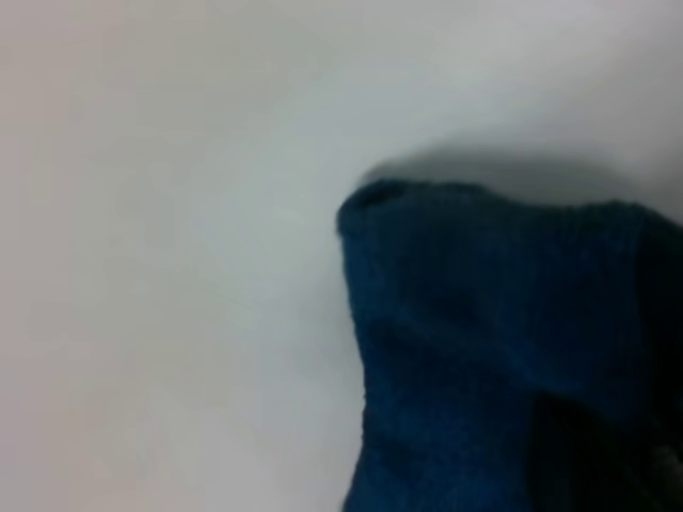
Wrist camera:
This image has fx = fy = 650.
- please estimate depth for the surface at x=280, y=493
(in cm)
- 16.5 centimeters.
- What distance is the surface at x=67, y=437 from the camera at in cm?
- 17.5 centimeters.
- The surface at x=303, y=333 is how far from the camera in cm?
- 14.2 centimeters.
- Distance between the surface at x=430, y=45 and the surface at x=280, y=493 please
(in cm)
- 11.4 centimeters.
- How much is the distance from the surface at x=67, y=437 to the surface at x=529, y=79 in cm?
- 14.5 centimeters.
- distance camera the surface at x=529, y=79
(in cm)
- 11.0 centimeters.
